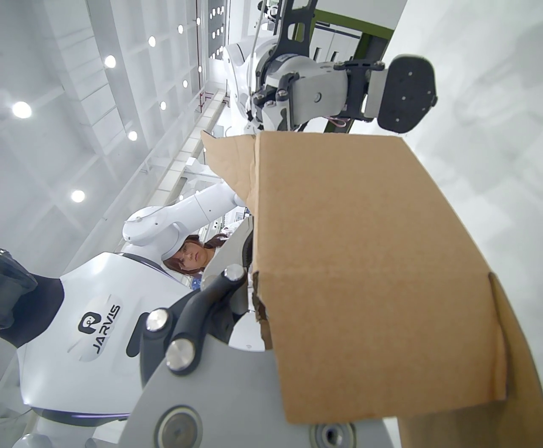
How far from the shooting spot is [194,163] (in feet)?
19.819

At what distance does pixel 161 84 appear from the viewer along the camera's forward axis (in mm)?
5302

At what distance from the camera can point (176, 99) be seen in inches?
240.01

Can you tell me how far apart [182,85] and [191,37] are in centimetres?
143.2

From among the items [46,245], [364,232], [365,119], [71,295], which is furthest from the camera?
[46,245]

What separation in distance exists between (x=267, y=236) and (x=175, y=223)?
1.698 feet

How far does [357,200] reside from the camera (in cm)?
7.6

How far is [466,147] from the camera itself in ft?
0.692

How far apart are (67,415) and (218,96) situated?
792.8 centimetres

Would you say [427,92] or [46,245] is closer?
[427,92]

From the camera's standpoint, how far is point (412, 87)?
145mm

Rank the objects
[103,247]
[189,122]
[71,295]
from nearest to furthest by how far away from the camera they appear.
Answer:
1. [71,295]
2. [103,247]
3. [189,122]

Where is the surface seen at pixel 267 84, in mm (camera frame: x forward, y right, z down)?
(192, 4, -127)

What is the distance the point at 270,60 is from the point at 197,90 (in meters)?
7.982

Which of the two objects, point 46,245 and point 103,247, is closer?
point 46,245

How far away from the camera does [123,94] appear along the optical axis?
4.417 m

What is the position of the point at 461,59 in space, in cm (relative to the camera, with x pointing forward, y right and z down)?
(21.7, 24.7, -19.2)

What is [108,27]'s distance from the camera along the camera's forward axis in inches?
143.25

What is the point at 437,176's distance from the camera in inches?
9.76

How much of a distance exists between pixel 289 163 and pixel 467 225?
0.243 m

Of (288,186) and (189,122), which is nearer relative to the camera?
(288,186)

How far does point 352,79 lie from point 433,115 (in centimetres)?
18.4

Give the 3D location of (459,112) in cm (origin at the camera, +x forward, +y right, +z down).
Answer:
(22.0, 23.7, -12.3)
